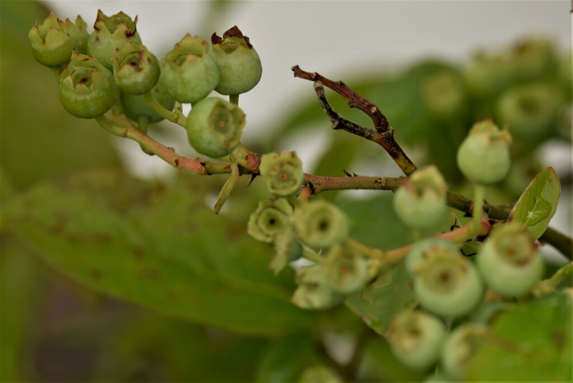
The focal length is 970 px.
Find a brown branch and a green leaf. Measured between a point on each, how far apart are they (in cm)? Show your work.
Brown branch: at (366, 133), depth ≈ 15.7 cm
Green leaf: at (538, 202), depth ≈ 16.3 cm
Difference across the image ≈ 3.2 cm
Depth difference = 16.3 - 15.7 = 0.6 cm
Total distance = sqrt(difference across the image^2 + depth difference^2) = sqrt(3.2^2 + 0.6^2) = 3.3 cm
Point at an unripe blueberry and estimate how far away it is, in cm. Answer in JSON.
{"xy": [510, 261], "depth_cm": 13.1}
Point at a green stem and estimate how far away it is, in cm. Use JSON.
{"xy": [477, 208], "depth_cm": 14.5}
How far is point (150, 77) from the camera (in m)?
0.155
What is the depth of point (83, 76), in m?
0.159
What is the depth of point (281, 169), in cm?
14.4
